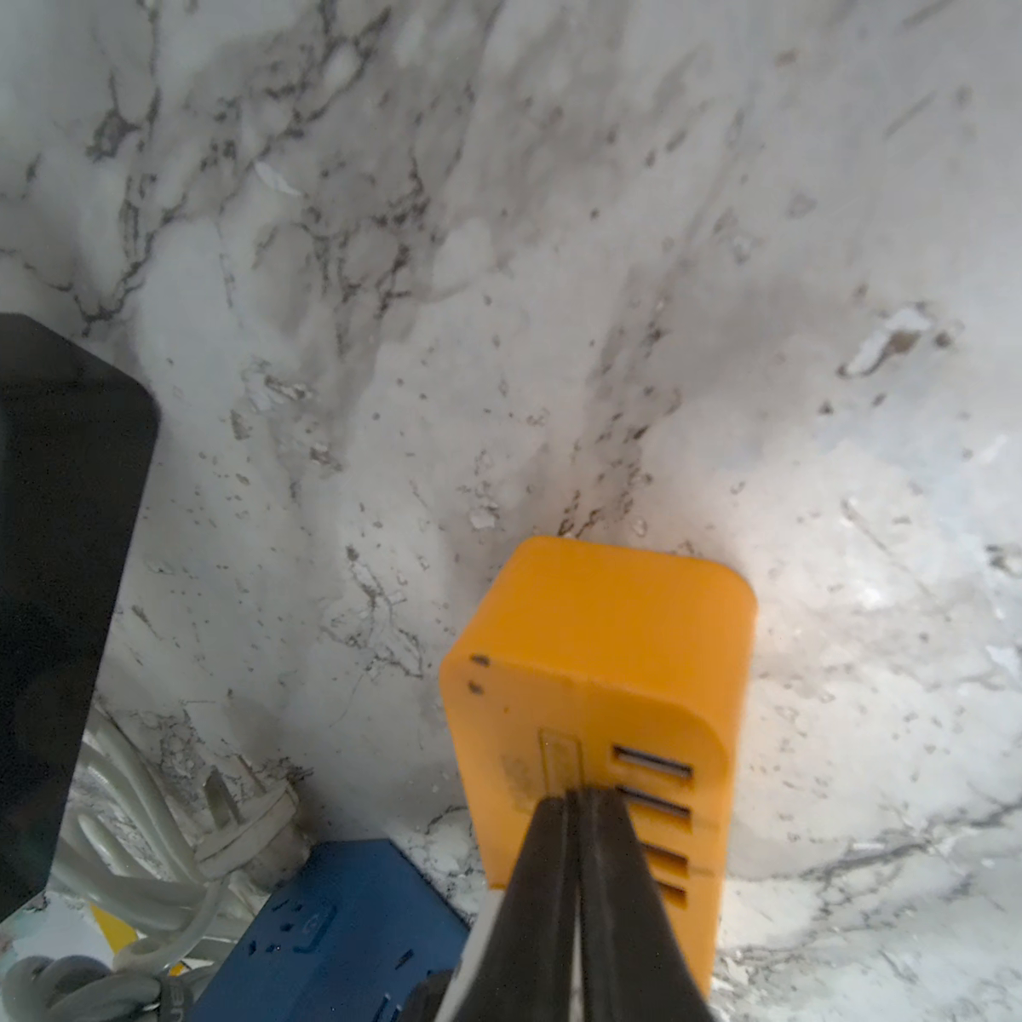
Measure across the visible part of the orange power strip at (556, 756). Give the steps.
Physical span ≈ 4.7 cm
Endpoints: (455, 744), (734, 778)
Span in the image = √((734 - 455)² + (778 - 744)²) = 281 px
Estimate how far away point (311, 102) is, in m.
0.088
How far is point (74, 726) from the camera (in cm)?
15.6
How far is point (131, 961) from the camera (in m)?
0.216
